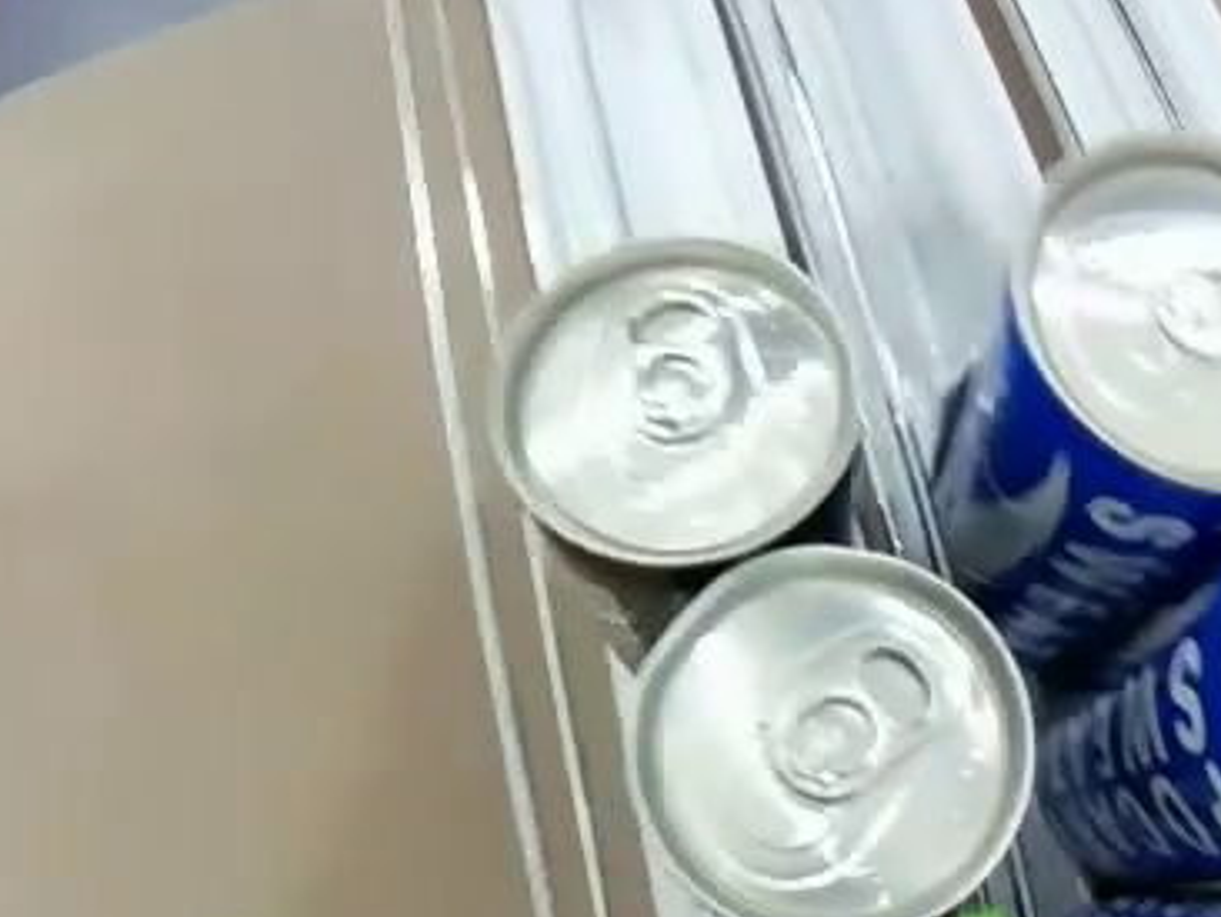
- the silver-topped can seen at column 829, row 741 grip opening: 5 cm
